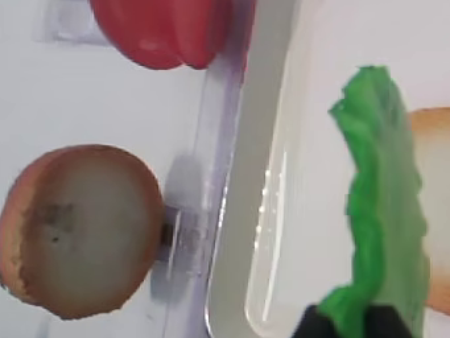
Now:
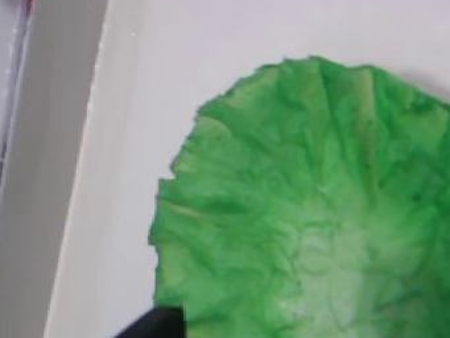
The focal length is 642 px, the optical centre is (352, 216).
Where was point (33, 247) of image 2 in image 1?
[243, 226]
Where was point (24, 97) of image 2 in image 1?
[242, 125]
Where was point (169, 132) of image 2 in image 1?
[329, 142]
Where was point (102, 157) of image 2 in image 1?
[284, 165]
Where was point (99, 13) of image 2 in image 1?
[281, 74]
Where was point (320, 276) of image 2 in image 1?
[439, 205]
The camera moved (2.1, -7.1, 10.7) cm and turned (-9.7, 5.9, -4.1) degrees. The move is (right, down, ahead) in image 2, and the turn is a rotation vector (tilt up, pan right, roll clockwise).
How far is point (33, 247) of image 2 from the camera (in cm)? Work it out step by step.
Same point in image 1: (243, 226)
Lens distortion: small
Corrected for the turn = (243, 226) rotated by (9.7, -5.9, 4.1) degrees = (175, 105)
Disparity in x = 175 - 33 = 142 px
Pixels from centre = 175 - 352 = -177 px
Depth = (focal length * move right - pixels from centre * move ahead) / disparity = (642 * 2.1 - (-177) * 10.7) / 142 = (1348.2 - (-1893.9)) / 142 = 3242.1 / 142 = 22.8 cm
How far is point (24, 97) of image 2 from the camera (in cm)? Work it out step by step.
Same point in image 1: (242, 125)
Lens distortion: small
Corrected for the turn = (242, 125) rotated by (9.7, -5.9, 4.1) degrees = (178, -4)
Disparity in x = 178 - 24 = 154 px
Pixels from centre = 178 - 352 = -174 px
Depth = (focal length * move right - pixels from centre * move ahead) / disparity = (642 * 2.1 - (-174) * 10.7) / 154 = (1348.2 - (-1861.8)) / 154 = 3210 / 154 = 20.8 cm
